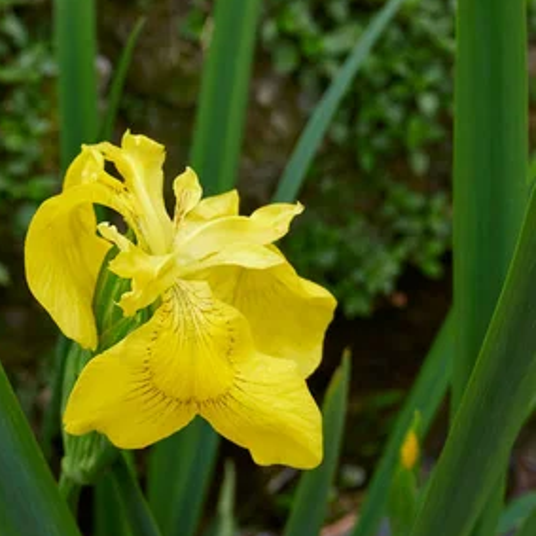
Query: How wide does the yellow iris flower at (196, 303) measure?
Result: About 8.6 centimeters.
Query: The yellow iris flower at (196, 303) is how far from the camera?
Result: Its depth is about 35.6 centimeters.
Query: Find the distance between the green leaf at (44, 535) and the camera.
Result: Around 36.5 centimeters.
